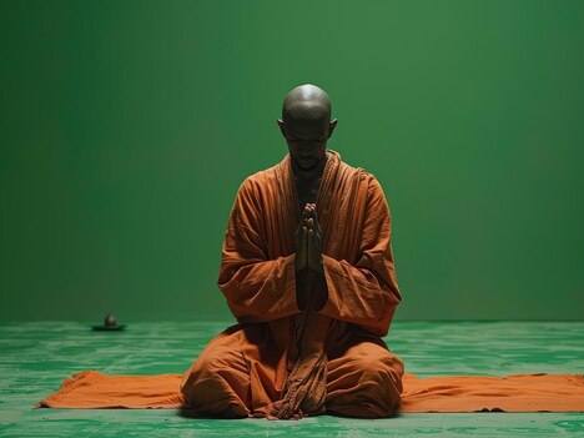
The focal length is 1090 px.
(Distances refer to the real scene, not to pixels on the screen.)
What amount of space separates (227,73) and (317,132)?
4031 mm

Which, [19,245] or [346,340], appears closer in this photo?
[346,340]

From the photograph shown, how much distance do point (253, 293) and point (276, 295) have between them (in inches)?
3.8

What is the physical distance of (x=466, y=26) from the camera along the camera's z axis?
7.96m

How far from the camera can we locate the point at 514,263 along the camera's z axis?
25.8 feet

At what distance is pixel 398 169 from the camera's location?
26.0 feet

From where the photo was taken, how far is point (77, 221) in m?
7.96

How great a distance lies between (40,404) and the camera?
13.4 ft

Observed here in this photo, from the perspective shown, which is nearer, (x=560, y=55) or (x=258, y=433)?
(x=258, y=433)

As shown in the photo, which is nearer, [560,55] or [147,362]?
[147,362]

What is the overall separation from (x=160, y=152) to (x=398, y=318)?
2119 mm

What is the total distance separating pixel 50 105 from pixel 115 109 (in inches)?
19.0

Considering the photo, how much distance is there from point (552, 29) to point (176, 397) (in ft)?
15.9

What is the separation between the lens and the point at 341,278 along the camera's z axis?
159 inches

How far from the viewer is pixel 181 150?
26.2 feet

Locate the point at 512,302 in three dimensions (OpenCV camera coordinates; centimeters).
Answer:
(160, 61, 786)

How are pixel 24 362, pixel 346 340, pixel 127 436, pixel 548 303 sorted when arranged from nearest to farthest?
pixel 127 436, pixel 346 340, pixel 24 362, pixel 548 303

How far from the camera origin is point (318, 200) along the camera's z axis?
166 inches

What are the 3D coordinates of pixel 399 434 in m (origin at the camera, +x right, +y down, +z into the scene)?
(0.35, 0.70, 3.52)

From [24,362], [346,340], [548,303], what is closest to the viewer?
[346,340]

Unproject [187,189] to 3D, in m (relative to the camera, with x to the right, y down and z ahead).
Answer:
(-0.76, -0.22, 7.99)

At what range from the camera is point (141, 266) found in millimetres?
7937

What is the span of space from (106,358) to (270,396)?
6.14 feet
